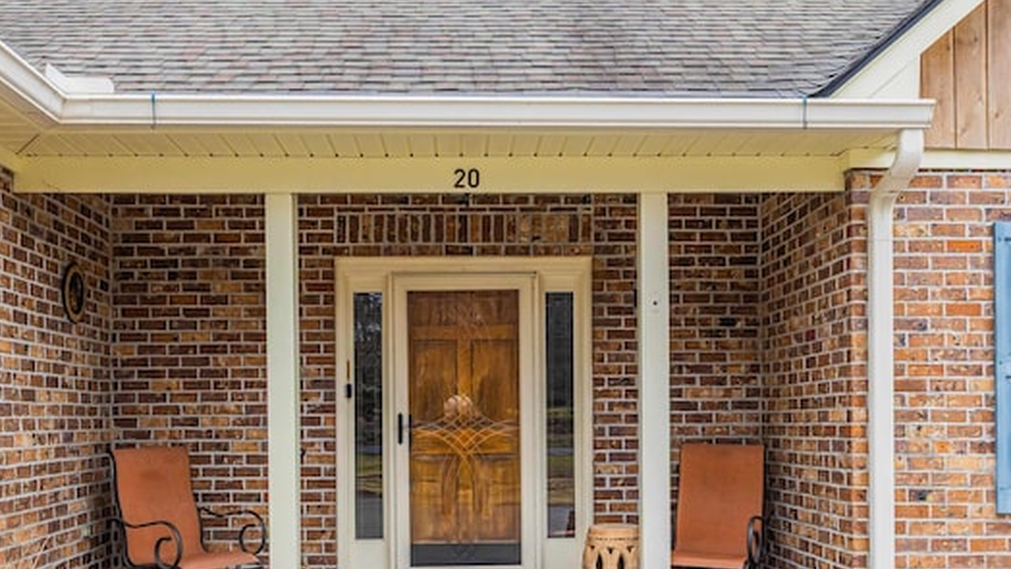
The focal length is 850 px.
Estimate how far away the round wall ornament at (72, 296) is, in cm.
462.1
